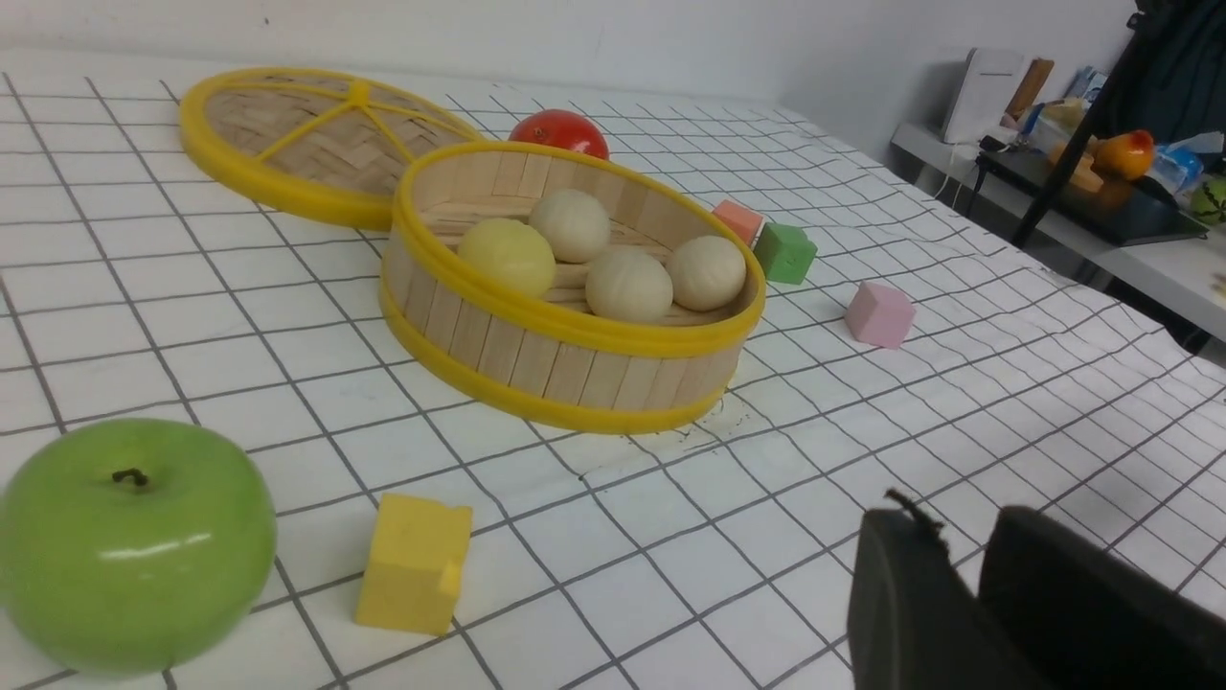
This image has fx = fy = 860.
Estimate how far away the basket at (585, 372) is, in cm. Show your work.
Physical size ≈ 19.5 cm
Edges: (391, 231), (740, 348)
Size in pixels = sqrt((740 - 391)^2 + (348 - 231)^2) = 368 px
Distance = focal length * physical size / size in pixels = 860 * 19.5 / 368 = 45.6 cm
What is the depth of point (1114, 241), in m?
1.241
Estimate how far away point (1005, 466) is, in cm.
55.0
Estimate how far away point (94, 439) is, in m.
0.262
